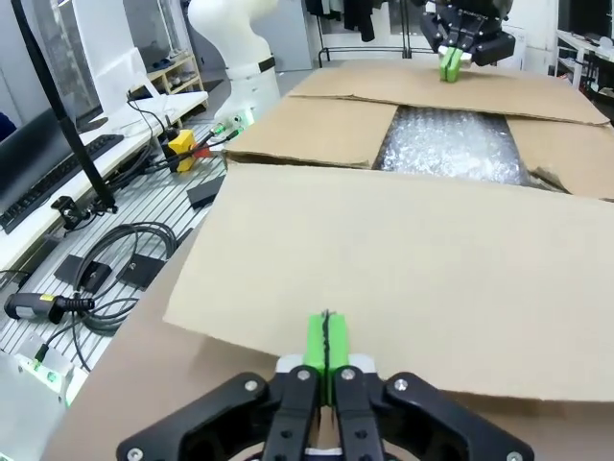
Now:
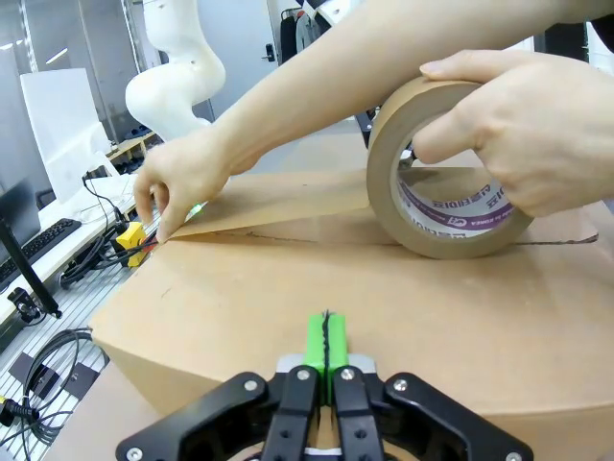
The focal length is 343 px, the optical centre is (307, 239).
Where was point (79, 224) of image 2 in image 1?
[121, 137]
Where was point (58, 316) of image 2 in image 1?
[113, 211]
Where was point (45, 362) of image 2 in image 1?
[97, 258]
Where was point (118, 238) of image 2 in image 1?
[170, 143]
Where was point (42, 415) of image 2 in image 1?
[96, 306]
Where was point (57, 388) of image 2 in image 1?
[110, 280]
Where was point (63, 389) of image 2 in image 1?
[119, 280]
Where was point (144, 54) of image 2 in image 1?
out of view
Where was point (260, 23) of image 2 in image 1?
out of view
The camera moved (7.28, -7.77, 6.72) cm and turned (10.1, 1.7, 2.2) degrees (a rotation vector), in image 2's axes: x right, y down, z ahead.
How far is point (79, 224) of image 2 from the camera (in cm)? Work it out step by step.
In image 1: (121, 137)
Lens distortion: too large to triangulate
Depth ~ 83.2 cm
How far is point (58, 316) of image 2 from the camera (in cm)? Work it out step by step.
In image 1: (113, 211)
Lens distortion: too large to triangulate
Depth ~ 49.7 cm
